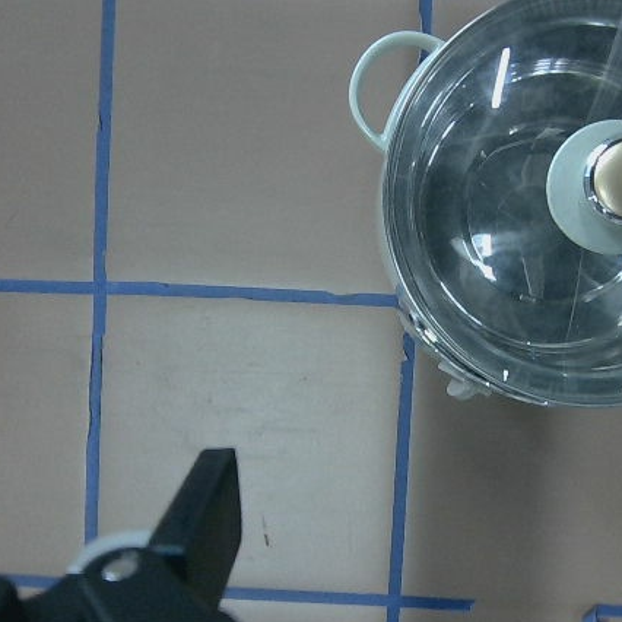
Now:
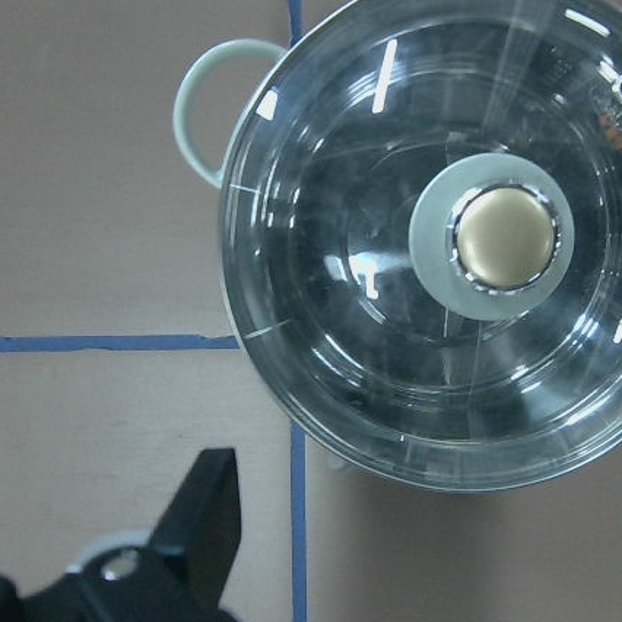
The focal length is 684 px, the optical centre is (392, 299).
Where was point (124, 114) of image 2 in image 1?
[280, 100]
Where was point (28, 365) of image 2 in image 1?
[180, 309]
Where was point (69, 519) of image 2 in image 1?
[202, 446]
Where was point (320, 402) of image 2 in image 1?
[455, 326]
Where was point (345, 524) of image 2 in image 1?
[442, 469]
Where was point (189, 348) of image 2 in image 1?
[317, 302]
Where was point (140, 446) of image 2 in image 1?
[269, 385]
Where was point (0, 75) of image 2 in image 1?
[181, 63]
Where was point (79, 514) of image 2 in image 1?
[211, 443]
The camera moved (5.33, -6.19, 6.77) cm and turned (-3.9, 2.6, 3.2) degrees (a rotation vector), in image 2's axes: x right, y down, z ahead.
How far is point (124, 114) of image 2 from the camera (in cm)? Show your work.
Same point in image 1: (280, 100)
Lens distortion: small
Corrected for the turn = (280, 100) rotated by (3.9, -2.6, -3.2) degrees = (232, 54)
Disparity in x = 232 − 124 = 108 px
Pixels from centre = 232 − 392 = -160 px
Depth = (focal length × move right − pixels from centre × move ahead) / disparity = (684 × 5.33 − (-160) × 6.77) / 108 = (3645.72 − (-1083.2)) / 108 = 4728.92 / 108 = 43.8 cm
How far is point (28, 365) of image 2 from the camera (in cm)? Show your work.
Same point in image 1: (180, 309)
Lens distortion: small
Corrected for the turn = (180, 309) rotated by (3.9, -2.6, -3.2) degrees = (145, 275)
Disparity in x = 145 − 28 = 117 px
Pixels from centre = 145 − 392 = -247 px
Depth = (focal length × move right − pixels from centre × move ahead) / disparity = (684 × 5.33 − (-247) × 6.77) / 117 = (3645.72 − (-1672.19)) / 117 = 5317.91 / 117 = 45.5 cm
